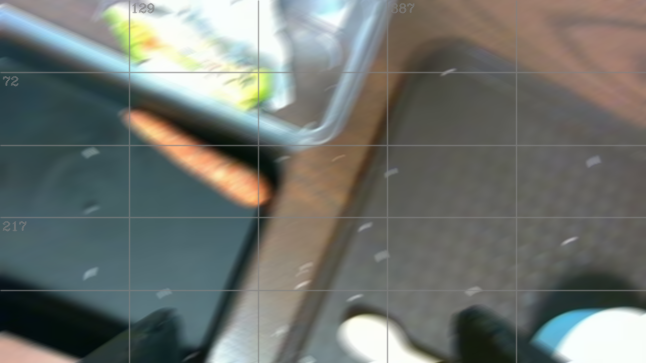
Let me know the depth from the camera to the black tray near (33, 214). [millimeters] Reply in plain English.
302 mm, roughly.
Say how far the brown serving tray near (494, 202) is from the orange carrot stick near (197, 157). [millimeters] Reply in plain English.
~254 mm
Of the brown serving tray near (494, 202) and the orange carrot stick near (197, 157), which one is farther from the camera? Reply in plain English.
the brown serving tray
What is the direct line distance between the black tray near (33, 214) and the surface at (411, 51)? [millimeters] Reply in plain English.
Roughly 342 mm.
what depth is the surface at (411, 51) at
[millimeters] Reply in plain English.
Maybe 357 mm.
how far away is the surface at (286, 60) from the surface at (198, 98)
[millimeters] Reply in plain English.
They're about 90 mm apart.
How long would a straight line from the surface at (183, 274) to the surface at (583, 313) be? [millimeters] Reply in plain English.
Approximately 319 mm.
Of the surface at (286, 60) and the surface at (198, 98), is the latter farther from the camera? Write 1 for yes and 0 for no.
0
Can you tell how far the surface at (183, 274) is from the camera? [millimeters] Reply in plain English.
Depth: 310 mm.
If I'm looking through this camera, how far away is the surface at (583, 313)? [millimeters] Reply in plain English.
312 mm, roughly.
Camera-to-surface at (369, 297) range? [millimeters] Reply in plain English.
The depth is 325 mm.
